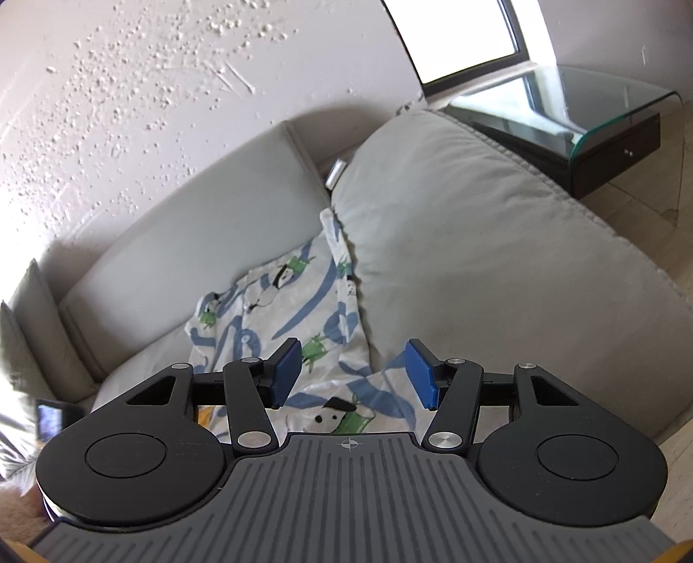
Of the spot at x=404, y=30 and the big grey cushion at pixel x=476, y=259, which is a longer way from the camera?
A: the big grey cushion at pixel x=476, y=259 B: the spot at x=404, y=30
B
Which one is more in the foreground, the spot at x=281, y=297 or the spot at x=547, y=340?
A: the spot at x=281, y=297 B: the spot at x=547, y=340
B
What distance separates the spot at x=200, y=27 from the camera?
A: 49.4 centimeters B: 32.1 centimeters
A
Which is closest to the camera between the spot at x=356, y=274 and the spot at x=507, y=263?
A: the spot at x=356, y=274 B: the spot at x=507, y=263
B
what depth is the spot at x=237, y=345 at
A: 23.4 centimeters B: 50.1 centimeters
B
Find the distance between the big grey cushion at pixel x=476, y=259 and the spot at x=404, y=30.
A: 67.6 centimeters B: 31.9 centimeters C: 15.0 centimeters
A
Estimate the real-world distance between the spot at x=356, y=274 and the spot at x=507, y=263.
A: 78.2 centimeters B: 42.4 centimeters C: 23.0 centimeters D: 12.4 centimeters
C
